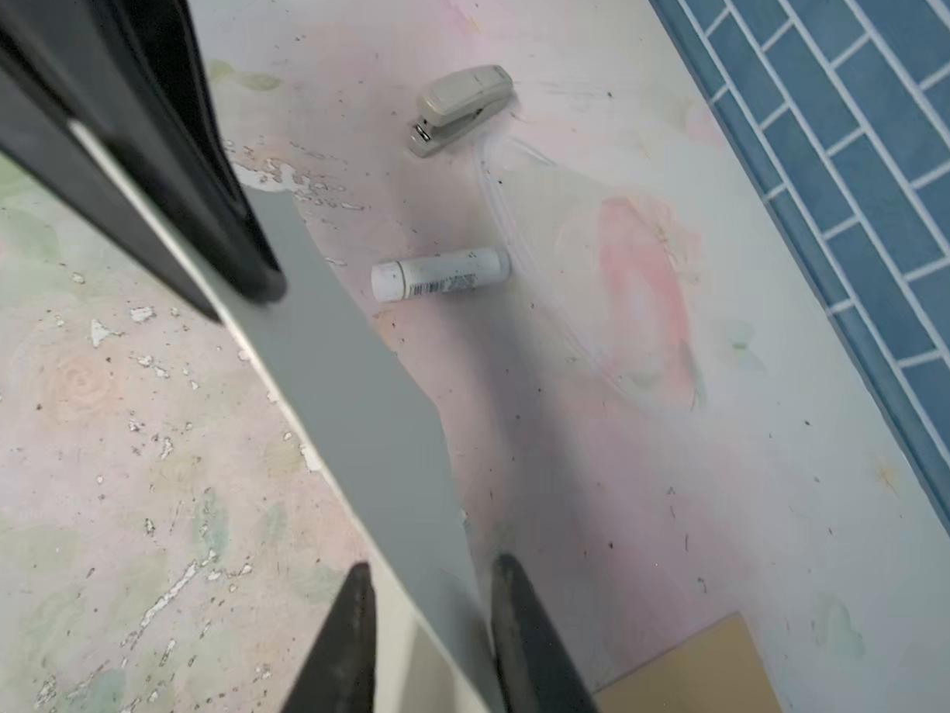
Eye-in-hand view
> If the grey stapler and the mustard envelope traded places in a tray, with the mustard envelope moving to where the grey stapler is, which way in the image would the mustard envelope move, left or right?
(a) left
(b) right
a
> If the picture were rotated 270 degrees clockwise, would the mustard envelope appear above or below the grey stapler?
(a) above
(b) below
a
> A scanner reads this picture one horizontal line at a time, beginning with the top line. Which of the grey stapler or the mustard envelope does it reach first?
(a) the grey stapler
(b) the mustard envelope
a
